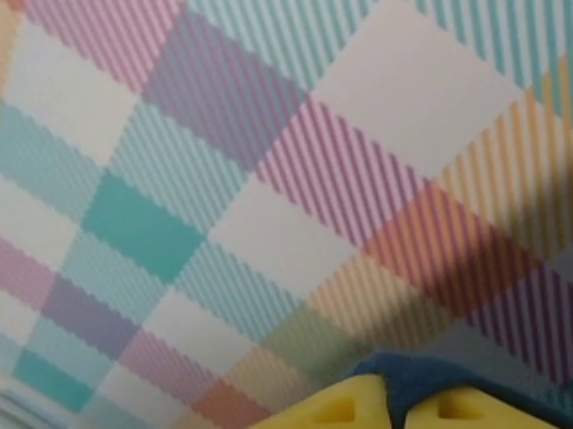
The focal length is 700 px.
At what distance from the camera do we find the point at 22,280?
69.6cm

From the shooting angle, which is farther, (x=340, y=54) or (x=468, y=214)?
(x=468, y=214)

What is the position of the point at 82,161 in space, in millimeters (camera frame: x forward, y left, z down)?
(533, 147, -40)

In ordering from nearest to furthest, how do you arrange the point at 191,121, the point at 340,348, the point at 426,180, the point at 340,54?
the point at 340,54 < the point at 426,180 < the point at 191,121 < the point at 340,348

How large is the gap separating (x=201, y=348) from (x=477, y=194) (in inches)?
13.32

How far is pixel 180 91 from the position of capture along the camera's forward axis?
0.442m

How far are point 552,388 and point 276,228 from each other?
23.0 centimetres

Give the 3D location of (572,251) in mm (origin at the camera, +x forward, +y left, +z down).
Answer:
(400, -169, 23)

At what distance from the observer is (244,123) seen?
0.439 meters

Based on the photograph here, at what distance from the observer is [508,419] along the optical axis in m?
0.076

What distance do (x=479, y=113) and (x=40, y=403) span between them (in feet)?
2.336

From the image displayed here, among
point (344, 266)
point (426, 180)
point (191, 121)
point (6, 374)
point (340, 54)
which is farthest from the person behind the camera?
point (6, 374)

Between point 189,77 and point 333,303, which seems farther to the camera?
point 333,303

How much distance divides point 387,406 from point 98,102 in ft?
1.416

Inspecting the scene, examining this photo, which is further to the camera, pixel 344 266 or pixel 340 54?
pixel 344 266

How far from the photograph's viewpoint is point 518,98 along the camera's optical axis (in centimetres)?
34.5

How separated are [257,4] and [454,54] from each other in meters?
0.110

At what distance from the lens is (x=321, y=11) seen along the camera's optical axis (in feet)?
1.179

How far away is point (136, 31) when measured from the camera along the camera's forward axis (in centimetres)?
42.2

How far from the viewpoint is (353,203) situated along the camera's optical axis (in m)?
0.448

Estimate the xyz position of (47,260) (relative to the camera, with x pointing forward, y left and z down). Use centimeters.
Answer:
(65.4, 20.8, 3.9)

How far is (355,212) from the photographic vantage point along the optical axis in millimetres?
454

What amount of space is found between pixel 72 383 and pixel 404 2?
62.8cm
